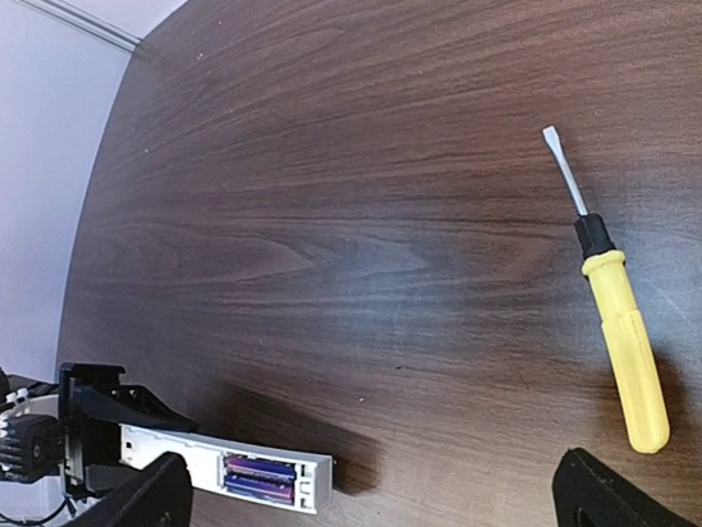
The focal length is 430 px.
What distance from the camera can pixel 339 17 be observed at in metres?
0.316

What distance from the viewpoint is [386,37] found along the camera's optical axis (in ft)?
0.905

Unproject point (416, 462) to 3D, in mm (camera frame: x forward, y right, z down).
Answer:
(201, 32, 100)

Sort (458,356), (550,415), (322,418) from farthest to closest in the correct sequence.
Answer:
(322,418), (458,356), (550,415)

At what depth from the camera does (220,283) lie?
0.335 m

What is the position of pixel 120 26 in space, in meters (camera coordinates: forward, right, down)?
(0.723, -0.484, -0.487)

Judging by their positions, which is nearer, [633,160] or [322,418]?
[633,160]

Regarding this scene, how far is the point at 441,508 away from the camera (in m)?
0.187

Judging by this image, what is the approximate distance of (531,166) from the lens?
0.195m

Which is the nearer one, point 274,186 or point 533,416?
point 533,416

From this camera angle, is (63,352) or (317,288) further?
(63,352)

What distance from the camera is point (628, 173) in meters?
0.163

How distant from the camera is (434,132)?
235 millimetres

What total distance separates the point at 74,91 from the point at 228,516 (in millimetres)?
807

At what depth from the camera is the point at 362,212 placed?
0.256 meters

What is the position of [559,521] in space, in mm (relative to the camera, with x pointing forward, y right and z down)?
(87, 51, 65)

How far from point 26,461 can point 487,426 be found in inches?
9.58

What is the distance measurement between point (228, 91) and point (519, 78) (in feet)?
0.979

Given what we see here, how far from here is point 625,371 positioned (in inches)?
5.42

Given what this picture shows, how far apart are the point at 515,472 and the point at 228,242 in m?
0.265

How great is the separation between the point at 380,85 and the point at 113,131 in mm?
588

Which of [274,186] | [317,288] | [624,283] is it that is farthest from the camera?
[274,186]

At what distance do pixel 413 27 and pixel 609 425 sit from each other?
0.261m
